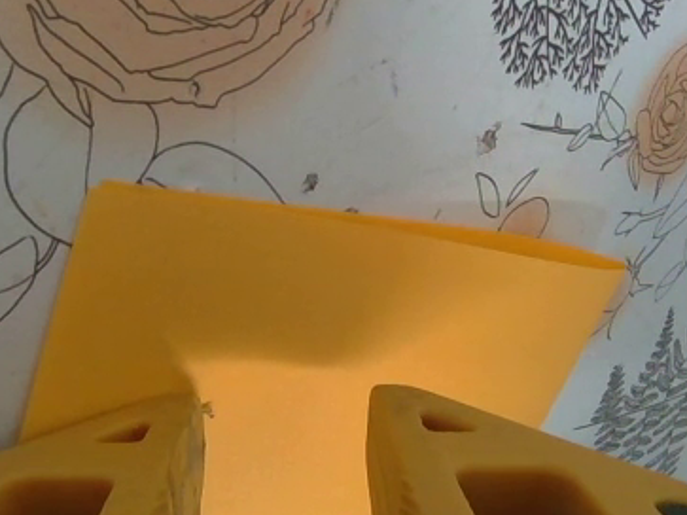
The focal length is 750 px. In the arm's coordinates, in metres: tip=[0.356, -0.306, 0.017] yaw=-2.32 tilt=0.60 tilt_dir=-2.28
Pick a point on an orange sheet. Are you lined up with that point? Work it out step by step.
Orange sheet: pixel (273, 309)
Spot straight below the gripper: (264, 405)
Offset right in the picture: about 0.001 m
Offset up in the picture: about 0.015 m
Picture right, in the arm's axes = (cos(yaw), sin(yaw)) = (cos(-2.32), sin(-2.32)) = (-0.681, -0.732)
Picture up, in the arm's axes = (-sin(yaw), cos(yaw)) = (0.732, -0.681)
Move = offset right * picture right + offset up * picture up = 0.001 * (-0.681, -0.732) + 0.015 * (0.732, -0.681) = (0.010, -0.011) m
Target = tip + move = (0.356, -0.306) + (0.010, -0.011) = (0.366, -0.317) m
Length of the move = sqrt(0.010^2 + (-0.011)^2) = 0.015 m
Lined up (within 0.02 m)? 0.015 < 0.02, so yes
